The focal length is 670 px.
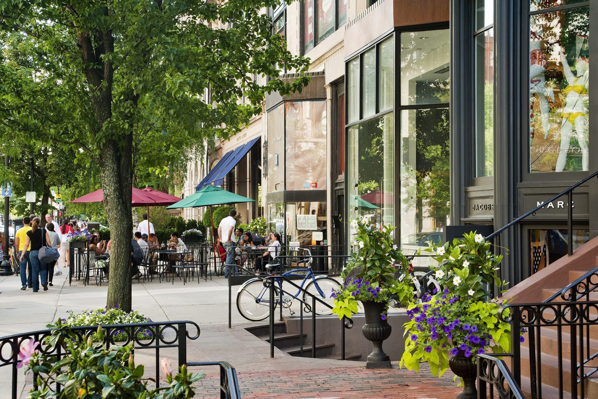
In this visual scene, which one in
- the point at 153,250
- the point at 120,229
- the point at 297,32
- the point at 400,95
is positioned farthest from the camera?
the point at 297,32

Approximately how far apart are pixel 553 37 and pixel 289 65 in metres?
4.32

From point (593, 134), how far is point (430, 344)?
4.73 metres

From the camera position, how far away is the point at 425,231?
46.2 feet

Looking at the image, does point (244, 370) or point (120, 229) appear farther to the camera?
point (120, 229)

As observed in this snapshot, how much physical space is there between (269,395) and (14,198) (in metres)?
41.3

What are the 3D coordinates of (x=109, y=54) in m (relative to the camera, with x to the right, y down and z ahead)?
(-2.64, -2.02, 9.26)

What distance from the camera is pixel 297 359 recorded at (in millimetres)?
8570

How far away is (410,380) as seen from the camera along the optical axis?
297 inches

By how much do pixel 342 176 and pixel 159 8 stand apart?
35.7ft

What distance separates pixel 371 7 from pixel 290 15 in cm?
909

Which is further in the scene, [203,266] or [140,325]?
[203,266]

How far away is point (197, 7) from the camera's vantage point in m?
10.0

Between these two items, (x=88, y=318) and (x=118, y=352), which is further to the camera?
(x=88, y=318)

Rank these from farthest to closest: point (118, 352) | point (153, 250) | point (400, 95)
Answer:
point (153, 250) > point (400, 95) > point (118, 352)

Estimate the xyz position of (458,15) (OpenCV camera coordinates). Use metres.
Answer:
(2.78, -3.20, 11.60)

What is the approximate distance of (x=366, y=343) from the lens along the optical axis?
11.3m

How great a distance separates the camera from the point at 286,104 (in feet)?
70.1

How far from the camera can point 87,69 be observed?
32.6 feet

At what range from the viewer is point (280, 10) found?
25656mm

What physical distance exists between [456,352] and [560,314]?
939 millimetres

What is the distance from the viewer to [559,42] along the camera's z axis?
9.73 metres

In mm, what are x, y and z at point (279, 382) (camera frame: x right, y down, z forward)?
(-217, 2009, 7312)
